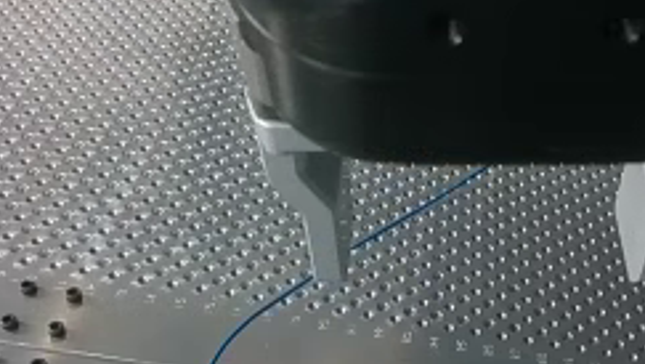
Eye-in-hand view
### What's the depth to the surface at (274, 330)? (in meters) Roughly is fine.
0.56 meters

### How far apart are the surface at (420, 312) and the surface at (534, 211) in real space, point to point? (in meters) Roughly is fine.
0.16 meters

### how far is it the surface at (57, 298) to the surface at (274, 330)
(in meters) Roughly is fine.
0.15 meters

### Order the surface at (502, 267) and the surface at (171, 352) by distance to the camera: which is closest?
the surface at (171, 352)

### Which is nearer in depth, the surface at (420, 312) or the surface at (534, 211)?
the surface at (420, 312)

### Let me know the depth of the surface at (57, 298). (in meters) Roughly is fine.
0.56 meters

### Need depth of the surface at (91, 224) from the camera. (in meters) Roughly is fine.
0.62 meters

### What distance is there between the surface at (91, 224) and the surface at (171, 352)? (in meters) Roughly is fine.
0.13 meters

